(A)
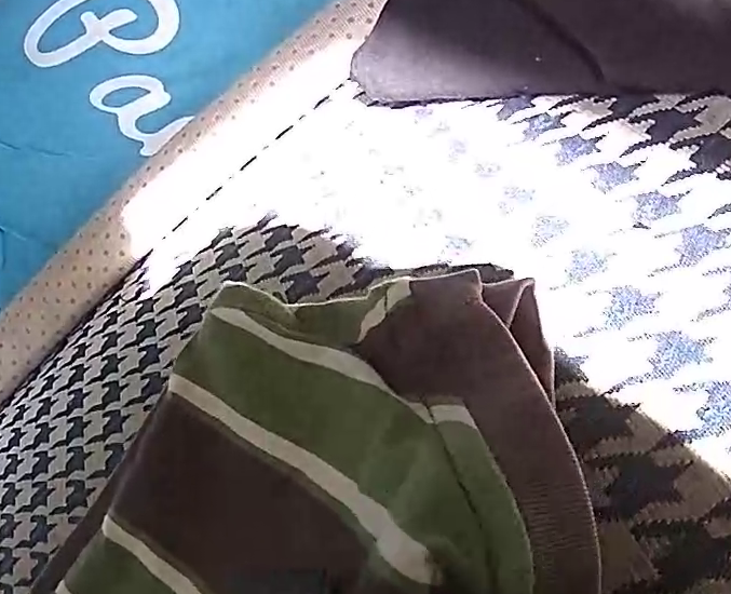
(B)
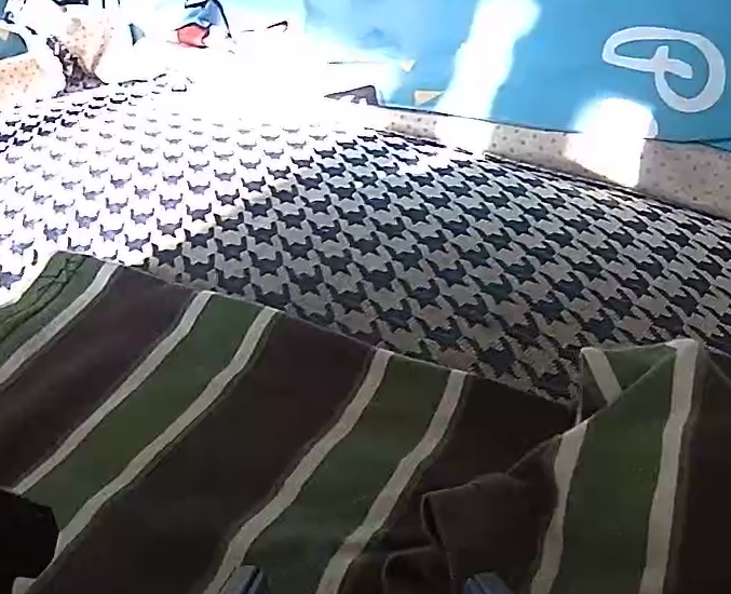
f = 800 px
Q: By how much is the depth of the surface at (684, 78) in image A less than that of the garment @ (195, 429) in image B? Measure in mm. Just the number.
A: 37
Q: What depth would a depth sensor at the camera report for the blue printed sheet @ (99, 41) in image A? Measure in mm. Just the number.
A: 429
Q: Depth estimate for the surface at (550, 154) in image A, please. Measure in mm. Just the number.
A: 254
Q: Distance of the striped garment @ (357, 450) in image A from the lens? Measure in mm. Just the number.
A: 170
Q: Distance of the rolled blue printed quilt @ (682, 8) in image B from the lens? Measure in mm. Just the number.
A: 469
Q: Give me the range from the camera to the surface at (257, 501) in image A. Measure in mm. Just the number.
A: 203
